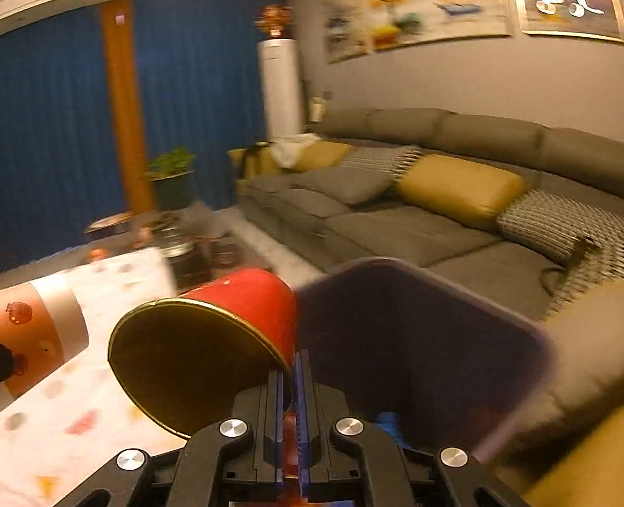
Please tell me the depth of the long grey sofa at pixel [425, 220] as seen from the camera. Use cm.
149.4 cm.

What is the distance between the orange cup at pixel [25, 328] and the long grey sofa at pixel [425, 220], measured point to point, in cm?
154.3 cm.

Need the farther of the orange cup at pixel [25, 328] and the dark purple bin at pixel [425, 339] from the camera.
The dark purple bin.

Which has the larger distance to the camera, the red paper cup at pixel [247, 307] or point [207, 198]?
Point [207, 198].

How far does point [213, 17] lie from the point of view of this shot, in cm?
268.8 cm.

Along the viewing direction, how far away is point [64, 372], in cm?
28.5 cm.

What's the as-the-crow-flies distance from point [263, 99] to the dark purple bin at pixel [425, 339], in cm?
346.4 cm.

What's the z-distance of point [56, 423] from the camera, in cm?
21.5 cm.

